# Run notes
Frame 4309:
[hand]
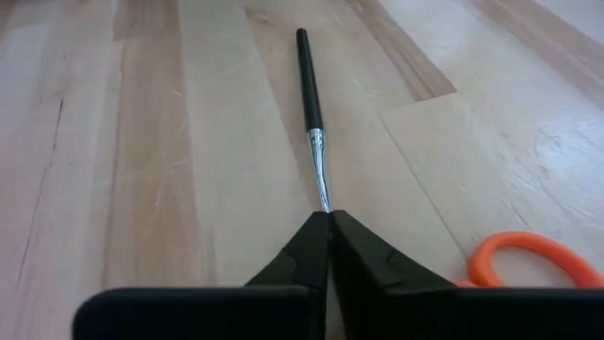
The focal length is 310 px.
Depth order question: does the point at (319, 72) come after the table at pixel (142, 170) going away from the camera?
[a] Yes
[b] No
[a]
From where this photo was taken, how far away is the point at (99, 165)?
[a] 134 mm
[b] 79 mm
[a]
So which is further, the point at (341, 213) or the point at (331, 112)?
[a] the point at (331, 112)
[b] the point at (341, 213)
[a]
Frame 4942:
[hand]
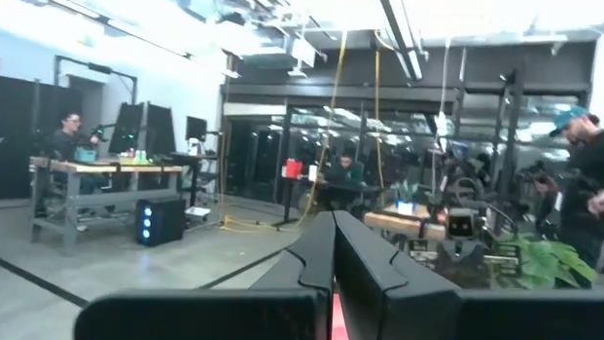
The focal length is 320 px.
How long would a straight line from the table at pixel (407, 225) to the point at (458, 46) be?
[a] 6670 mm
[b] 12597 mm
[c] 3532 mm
[c]
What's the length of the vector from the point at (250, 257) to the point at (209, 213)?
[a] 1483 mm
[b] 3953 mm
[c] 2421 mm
[a]
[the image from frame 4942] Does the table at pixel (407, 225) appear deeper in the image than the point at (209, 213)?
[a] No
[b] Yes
[a]
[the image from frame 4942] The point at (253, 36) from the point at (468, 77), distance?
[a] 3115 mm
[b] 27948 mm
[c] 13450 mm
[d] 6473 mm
[a]
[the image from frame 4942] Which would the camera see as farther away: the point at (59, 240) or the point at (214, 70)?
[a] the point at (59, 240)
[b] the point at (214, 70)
[b]
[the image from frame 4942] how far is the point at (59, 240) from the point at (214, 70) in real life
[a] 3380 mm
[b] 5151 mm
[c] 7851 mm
[a]
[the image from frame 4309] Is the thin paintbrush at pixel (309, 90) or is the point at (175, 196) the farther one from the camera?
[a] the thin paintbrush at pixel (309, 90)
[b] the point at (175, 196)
[a]
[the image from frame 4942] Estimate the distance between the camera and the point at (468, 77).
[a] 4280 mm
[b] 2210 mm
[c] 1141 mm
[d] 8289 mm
[a]
